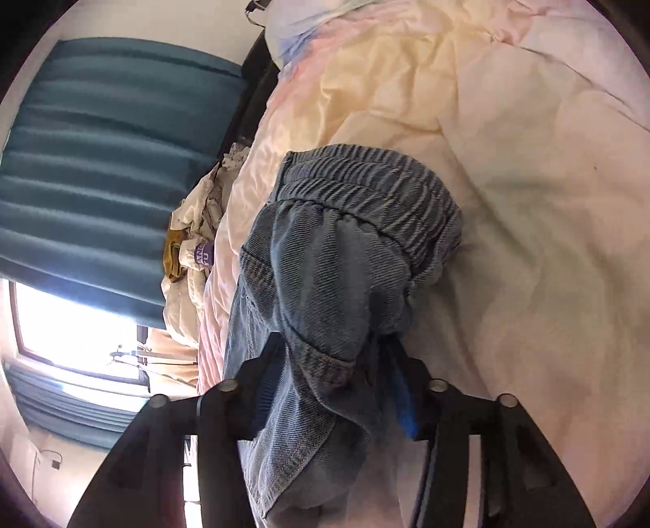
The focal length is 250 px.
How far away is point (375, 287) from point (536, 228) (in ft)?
0.304

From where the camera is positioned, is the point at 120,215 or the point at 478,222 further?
the point at 120,215

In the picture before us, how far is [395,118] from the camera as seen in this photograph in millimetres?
177

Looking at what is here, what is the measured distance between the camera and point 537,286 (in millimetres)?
91

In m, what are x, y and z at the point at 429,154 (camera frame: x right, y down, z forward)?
(0.071, -0.085, 0.154)

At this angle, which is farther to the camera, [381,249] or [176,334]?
[176,334]

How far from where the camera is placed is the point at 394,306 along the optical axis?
10.0 centimetres

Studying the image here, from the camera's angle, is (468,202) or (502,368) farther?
(468,202)

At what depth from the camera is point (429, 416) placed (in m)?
0.066

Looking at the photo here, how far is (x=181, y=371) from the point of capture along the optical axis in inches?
52.30

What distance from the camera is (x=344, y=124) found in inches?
8.70

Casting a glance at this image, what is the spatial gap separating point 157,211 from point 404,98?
1.439m

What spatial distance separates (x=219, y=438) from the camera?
0.053 meters

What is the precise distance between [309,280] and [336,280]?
0.42 inches

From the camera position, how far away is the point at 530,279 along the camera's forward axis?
9.5 centimetres

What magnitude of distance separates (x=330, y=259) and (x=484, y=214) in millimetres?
98

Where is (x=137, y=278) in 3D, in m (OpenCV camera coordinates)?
(-1.131, 0.031, 1.132)

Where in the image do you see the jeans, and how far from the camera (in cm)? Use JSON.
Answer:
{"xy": [333, 292], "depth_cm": 9.5}
